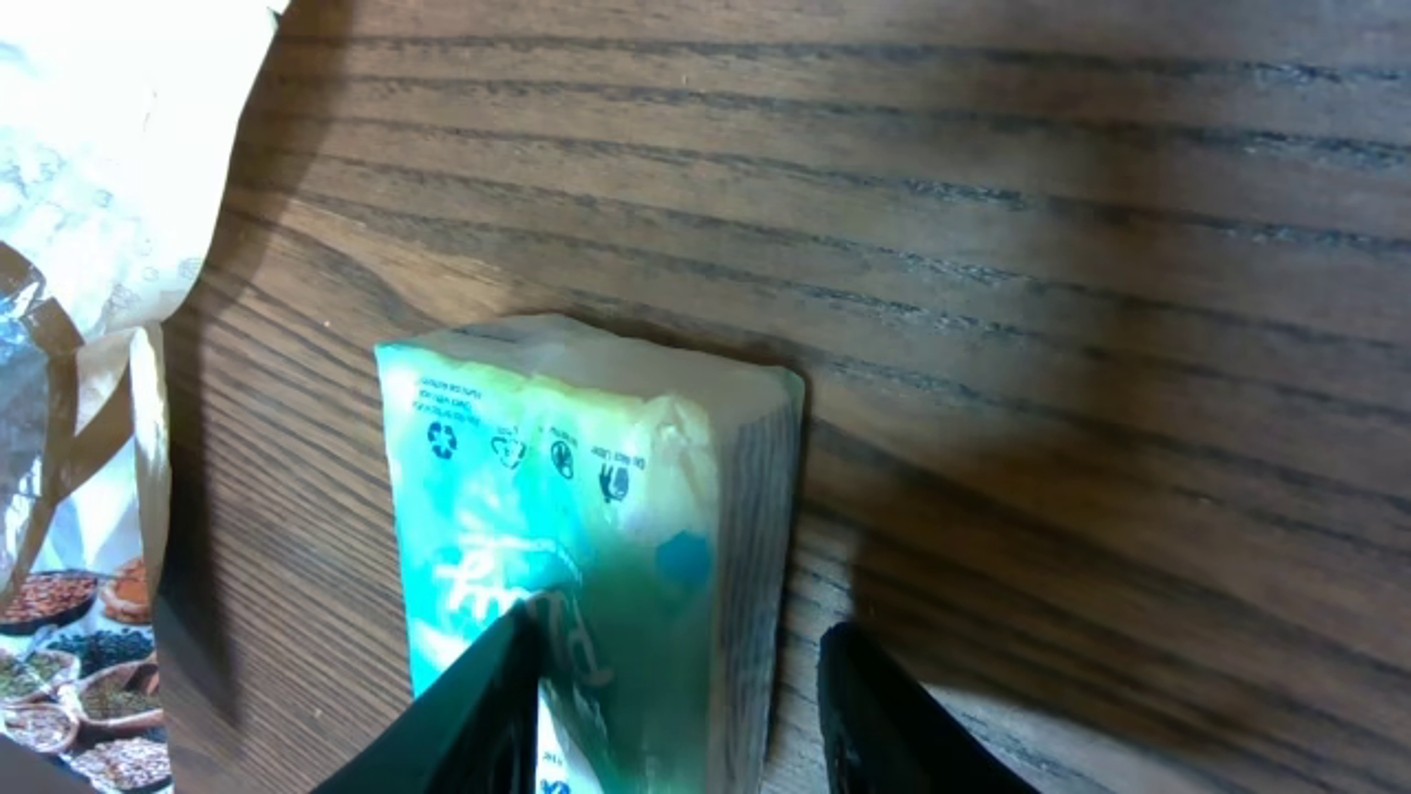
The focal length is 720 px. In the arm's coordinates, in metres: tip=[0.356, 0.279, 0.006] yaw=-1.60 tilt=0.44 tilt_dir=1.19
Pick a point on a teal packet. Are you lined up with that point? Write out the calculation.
Teal packet: at (596, 448)
Spot straight below the gripper: (697, 655)
Offset right in the image ≈ -0.007 m
Offset up in the image ≈ 0.033 m
Image right, in the arm's axes = (cos(yaw), sin(yaw)) = (cos(-1.60), sin(-1.60)) = (-0.029, -1.000)
Image up, in the arm's axes = (-sin(yaw), cos(yaw)) = (1.000, -0.029)
Move = offset right × image right + offset up × image up = -0.007 × (-0.029, -1.000) + 0.033 × (1.000, -0.029) = (0.033, 0.006) m
New position = tip + move = (0.356, 0.279) + (0.033, 0.006) = (0.389, 0.285) m
Length of the move = √(0.033² + 0.006²) = 0.034 m
Lined up (within 0.02 m)? 0.034 ≥ 0.02, so no
